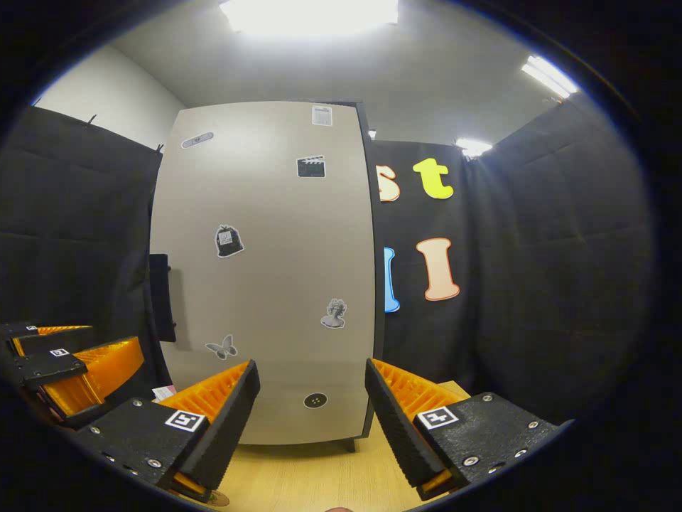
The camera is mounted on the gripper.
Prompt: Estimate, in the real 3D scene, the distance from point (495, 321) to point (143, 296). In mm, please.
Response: 1461 mm.

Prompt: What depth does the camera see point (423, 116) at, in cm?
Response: 133.0 cm.

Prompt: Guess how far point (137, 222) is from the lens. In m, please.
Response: 0.692 m.

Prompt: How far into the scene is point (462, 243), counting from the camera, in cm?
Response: 88.8 cm.

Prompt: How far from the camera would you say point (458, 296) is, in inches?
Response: 33.2 in.

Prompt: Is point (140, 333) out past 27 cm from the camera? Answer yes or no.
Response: Yes.

